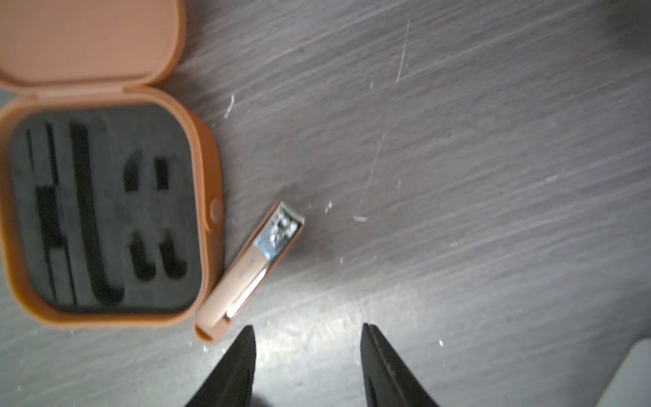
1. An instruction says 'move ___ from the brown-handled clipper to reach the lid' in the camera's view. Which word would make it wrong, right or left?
right
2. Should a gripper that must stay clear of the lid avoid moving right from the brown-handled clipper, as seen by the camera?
no
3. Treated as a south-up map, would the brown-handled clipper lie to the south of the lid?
no
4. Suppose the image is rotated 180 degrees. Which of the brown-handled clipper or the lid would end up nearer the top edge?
the brown-handled clipper
